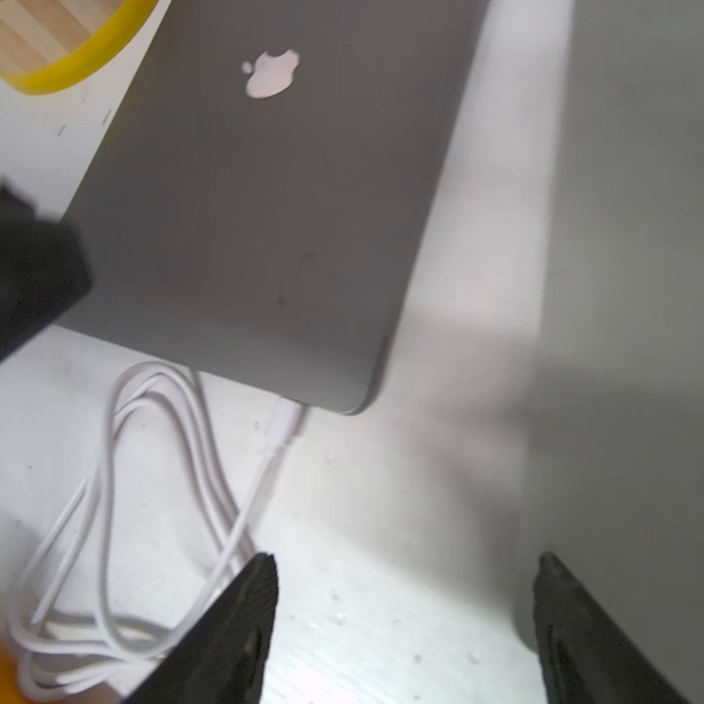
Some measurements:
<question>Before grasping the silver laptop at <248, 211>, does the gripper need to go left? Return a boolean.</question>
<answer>True</answer>
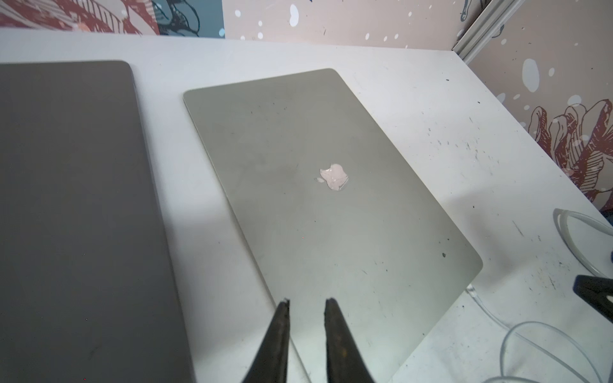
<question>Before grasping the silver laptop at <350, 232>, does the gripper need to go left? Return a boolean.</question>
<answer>False</answer>
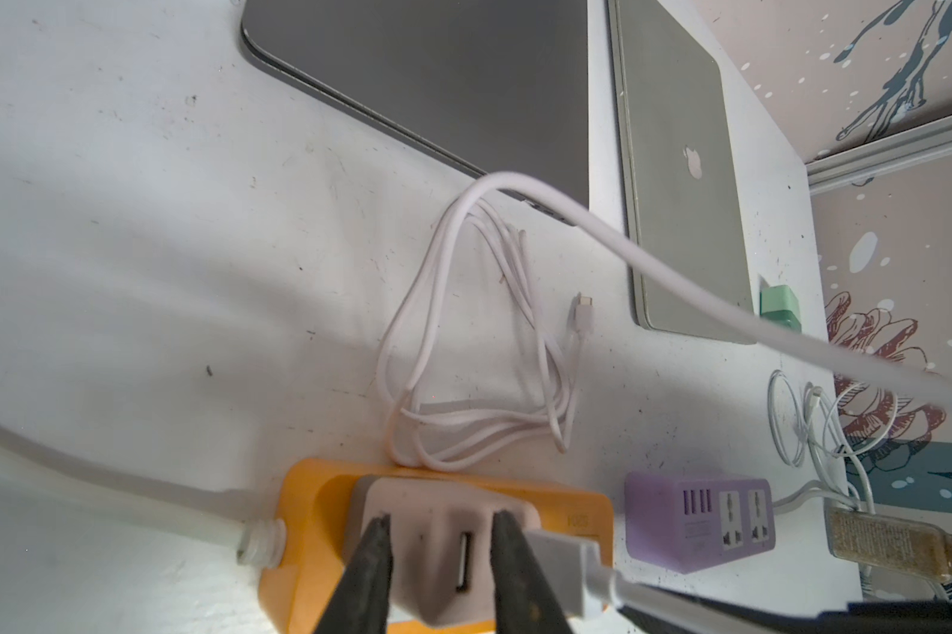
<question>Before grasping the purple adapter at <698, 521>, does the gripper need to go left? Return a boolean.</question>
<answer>False</answer>
